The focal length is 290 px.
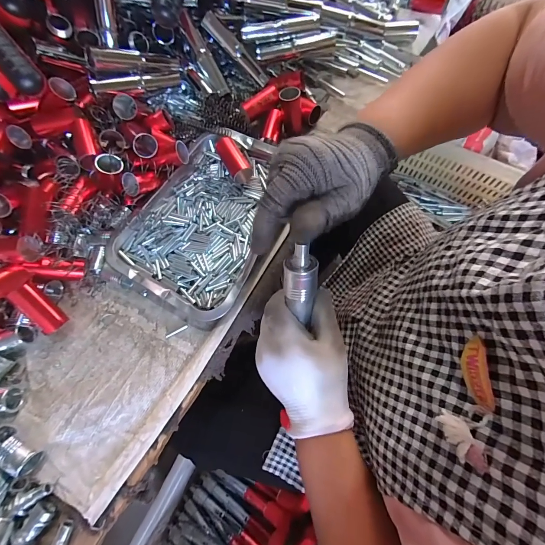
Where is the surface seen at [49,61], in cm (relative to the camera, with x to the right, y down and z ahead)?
(-30.4, -28.8, 39.5)

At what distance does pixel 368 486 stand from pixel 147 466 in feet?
0.723

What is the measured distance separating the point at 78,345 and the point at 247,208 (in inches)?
10.71

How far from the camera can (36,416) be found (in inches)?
12.62

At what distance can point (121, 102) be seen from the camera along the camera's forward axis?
37.6 cm

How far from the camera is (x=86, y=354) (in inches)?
13.60

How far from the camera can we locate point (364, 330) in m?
0.312

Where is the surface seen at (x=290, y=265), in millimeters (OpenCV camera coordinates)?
(14, -6, 236)

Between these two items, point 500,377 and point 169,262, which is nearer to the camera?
point 500,377

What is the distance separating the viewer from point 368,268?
1.814 ft

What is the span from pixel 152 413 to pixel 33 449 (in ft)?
0.390

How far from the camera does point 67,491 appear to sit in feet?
0.959

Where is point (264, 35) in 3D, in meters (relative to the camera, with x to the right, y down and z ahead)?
(-0.013, -0.377, 0.458)

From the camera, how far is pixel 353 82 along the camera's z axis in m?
0.501

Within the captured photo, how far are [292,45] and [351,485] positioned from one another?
0.591m

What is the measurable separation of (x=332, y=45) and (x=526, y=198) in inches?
16.25

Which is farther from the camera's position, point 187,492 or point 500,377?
point 187,492

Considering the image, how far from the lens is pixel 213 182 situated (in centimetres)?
42.0

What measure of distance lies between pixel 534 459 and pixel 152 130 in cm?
49.4

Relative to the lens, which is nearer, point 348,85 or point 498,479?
point 498,479

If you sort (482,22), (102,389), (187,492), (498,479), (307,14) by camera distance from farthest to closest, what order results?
(187,492), (307,14), (102,389), (482,22), (498,479)

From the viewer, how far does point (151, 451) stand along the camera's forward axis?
1.005 feet

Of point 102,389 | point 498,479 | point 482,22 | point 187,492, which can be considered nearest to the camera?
point 498,479
